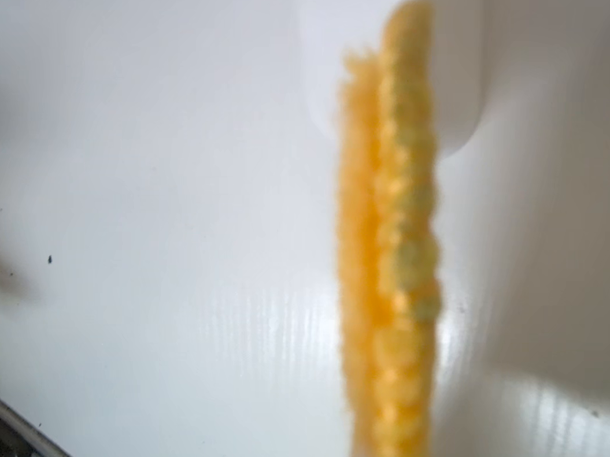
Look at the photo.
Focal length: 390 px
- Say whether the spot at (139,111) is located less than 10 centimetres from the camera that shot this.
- No
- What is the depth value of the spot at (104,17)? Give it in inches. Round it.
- 9 inches
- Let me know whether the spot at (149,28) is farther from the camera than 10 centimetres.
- Yes
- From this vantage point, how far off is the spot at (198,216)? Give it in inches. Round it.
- 8 inches
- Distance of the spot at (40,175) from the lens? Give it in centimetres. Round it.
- 29 centimetres
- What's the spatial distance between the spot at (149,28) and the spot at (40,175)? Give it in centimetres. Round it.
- 14 centimetres
